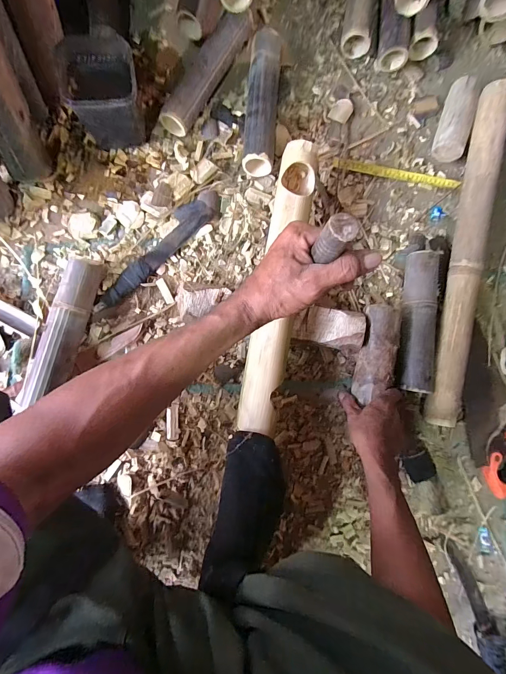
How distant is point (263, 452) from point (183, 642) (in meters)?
0.230

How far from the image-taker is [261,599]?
28.2cm

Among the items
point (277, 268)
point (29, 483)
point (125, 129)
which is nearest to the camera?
point (29, 483)

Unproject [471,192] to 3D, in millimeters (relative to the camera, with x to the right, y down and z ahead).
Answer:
(407, -269, 598)

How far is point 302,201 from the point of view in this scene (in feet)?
1.738

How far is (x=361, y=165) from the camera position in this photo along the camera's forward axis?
0.657m

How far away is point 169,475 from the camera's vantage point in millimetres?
559

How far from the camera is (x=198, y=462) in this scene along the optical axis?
0.572 m

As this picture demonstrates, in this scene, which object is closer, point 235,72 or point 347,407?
point 347,407

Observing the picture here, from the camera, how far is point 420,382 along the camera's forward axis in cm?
57.4

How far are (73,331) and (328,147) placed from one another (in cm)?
59.5

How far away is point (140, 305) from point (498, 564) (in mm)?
826

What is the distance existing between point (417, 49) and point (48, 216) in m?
0.796

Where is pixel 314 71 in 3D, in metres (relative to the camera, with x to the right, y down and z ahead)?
(0.126, -0.541, 0.654)

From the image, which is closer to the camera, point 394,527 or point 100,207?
point 394,527

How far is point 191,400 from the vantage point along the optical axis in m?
0.580

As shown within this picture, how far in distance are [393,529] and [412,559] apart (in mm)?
35

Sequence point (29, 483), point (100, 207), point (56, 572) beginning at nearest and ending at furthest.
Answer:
point (29, 483) → point (56, 572) → point (100, 207)

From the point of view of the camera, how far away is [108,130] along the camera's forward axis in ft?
1.745

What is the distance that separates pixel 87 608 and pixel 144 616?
0.188ft

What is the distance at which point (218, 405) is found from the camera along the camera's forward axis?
0.582 m

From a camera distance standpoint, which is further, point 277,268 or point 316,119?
point 316,119

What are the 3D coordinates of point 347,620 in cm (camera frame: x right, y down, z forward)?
(6.2, 18.7, 21.2)
